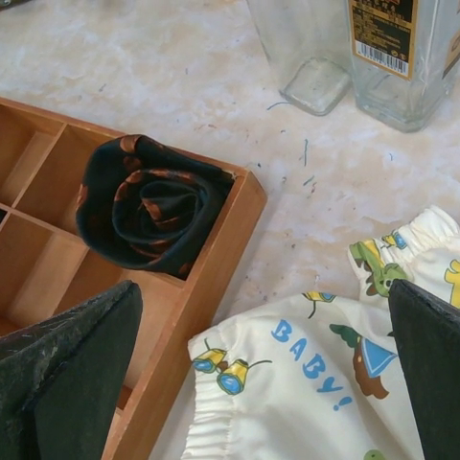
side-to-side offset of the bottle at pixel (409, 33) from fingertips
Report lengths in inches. right 3.0 inches
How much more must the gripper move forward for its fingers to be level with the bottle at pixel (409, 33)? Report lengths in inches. 5.8 inches
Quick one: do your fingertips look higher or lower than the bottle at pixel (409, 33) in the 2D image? lower
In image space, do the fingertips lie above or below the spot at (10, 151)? below
